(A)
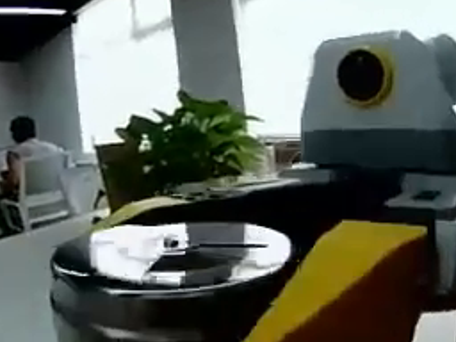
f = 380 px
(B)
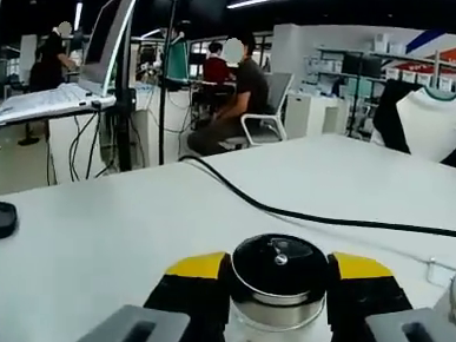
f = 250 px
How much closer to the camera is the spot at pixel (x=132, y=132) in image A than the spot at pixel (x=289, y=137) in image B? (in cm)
229.5 cm
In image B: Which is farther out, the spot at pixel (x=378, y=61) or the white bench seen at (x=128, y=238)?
The spot at pixel (x=378, y=61)
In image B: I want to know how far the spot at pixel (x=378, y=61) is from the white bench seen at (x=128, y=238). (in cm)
Approximately 372.2 cm
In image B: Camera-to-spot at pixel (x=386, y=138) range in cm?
Approximately 77.5 cm
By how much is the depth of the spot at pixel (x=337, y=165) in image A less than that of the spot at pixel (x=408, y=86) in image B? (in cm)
56.5 cm
